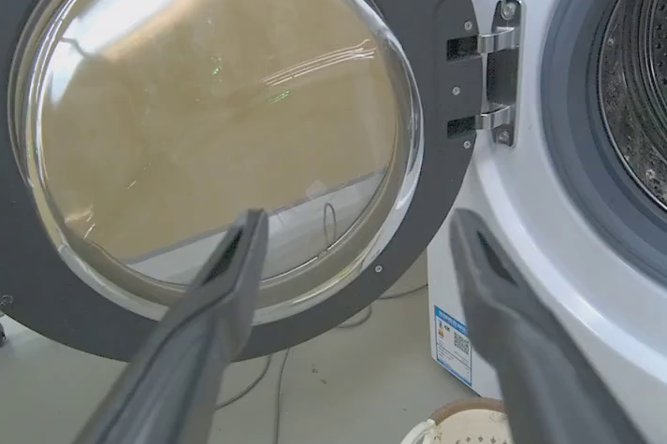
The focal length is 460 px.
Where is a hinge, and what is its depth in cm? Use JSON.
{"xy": [500, 43], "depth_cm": 42.3}
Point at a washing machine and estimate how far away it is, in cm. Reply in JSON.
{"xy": [180, 90], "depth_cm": 32.9}
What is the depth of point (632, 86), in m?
0.69
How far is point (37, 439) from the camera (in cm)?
68.5
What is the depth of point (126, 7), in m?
0.30
